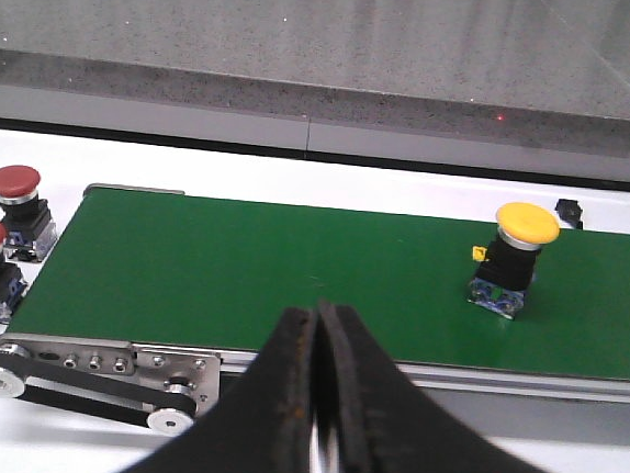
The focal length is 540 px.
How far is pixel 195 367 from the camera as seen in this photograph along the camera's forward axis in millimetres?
332

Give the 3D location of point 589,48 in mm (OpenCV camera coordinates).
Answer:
(380, -260, 744)

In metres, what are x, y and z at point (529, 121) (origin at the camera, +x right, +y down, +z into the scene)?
(0.230, -0.123, 0.576)

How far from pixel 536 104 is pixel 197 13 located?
428 millimetres

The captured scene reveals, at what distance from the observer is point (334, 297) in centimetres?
36.9

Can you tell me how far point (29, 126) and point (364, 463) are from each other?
0.657m

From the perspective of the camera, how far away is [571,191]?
2.069ft

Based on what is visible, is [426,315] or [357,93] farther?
[357,93]

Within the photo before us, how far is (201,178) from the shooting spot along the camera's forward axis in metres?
0.574

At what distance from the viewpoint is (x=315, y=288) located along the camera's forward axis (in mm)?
374

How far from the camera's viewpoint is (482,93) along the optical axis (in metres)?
0.583

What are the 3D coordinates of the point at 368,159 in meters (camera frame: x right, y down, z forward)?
(0.063, -0.091, 0.632)

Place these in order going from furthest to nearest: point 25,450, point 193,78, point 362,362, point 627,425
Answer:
point 193,78, point 627,425, point 25,450, point 362,362

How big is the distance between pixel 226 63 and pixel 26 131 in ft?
0.800

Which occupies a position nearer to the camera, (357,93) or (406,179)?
(357,93)

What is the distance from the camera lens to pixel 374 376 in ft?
0.278

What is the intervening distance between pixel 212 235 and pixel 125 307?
8.7 centimetres

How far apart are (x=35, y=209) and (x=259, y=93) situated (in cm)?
24.8

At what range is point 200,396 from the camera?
13.77 inches

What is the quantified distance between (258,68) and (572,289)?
0.374 meters

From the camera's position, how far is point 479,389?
34.6 cm

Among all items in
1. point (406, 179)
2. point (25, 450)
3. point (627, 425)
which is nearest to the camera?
point (25, 450)

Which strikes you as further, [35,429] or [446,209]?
[446,209]
